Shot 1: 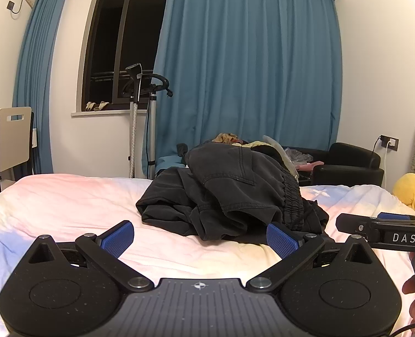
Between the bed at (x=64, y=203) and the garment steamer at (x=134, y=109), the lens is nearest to the bed.
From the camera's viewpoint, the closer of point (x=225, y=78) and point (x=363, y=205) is point (x=363, y=205).
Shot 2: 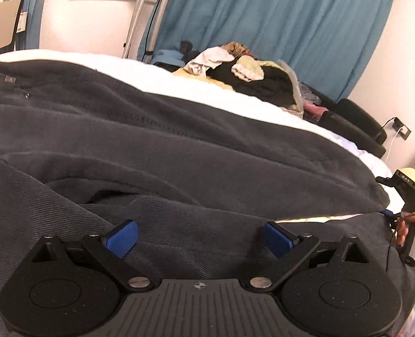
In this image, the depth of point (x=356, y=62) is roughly 127.3 cm.
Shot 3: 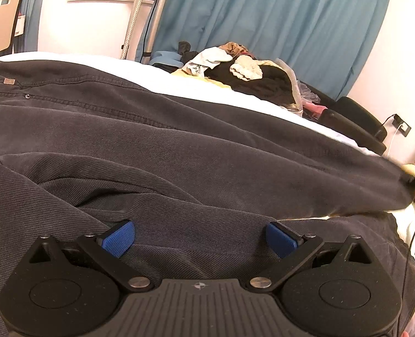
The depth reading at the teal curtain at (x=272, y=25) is 112.8 cm.
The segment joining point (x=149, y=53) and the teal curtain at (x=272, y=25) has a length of 86.8 cm.
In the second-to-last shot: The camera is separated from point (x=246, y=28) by 114.2 cm.
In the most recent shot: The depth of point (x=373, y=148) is 94.1 cm.
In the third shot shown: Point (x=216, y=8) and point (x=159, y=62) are 55.2 cm apart.
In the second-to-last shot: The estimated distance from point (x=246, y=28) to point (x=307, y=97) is 65.7 cm.
